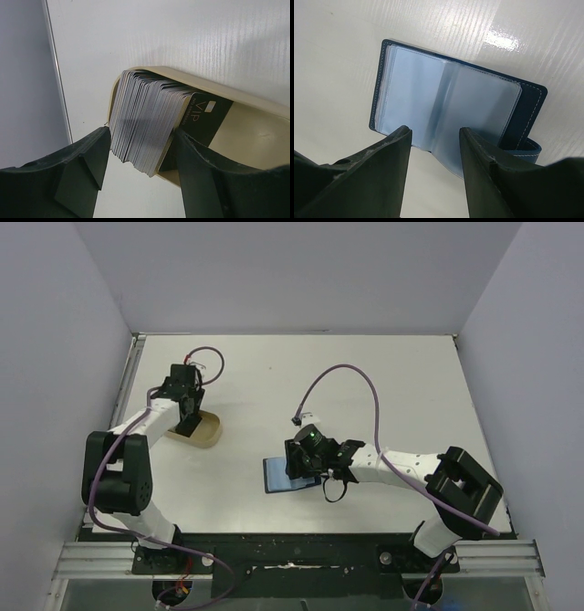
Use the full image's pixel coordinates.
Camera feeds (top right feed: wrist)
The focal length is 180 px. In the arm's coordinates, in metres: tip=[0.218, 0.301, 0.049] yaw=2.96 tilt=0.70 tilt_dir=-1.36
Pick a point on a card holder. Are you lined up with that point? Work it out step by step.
Card holder: pixel (448, 99)
Spot straight below the gripper: (445, 122)
Error right in the picture ≈ 0.001 m
Error up in the picture ≈ 0.022 m
Picture right, in the arm's axes = (cos(yaw), sin(yaw)) = (cos(2.96), sin(2.96)) = (-0.984, 0.181)
Picture up, in the arm's axes = (-sin(yaw), cos(yaw)) = (-0.181, -0.984)
Move = error right * picture right + error up * picture up = 0.001 * (-0.984, 0.181) + 0.022 * (-0.181, -0.984) = (-0.005, -0.021) m
Target = tip + move = (0.218, 0.301) + (-0.005, -0.021) = (0.213, 0.280) m
Length of the move = sqrt((-0.005)^2 + (-0.021)^2) = 0.022 m
Lined up (within 0.02 m)? 0.022 >= 0.02, so no
